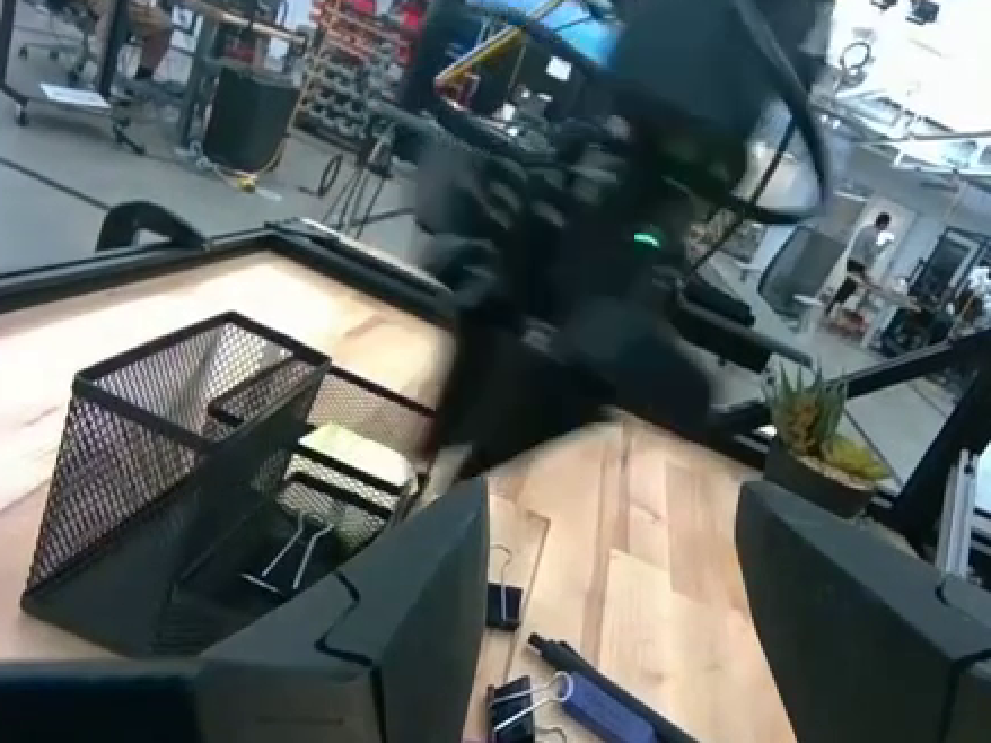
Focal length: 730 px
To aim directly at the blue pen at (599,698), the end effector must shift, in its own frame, down.
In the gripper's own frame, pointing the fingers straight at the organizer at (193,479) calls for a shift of 14.0cm to the left and 6.6cm down.
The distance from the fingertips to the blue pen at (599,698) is 25.2cm.
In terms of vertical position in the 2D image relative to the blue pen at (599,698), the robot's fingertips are further up.
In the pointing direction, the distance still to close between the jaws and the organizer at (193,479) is 13.9cm.
